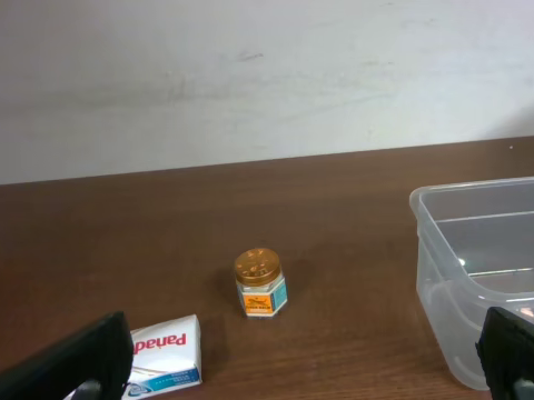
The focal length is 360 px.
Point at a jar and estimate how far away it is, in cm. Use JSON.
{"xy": [257, 265], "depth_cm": 29.9}
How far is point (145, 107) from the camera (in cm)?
56.9
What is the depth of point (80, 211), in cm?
51.0
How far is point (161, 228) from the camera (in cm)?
45.6
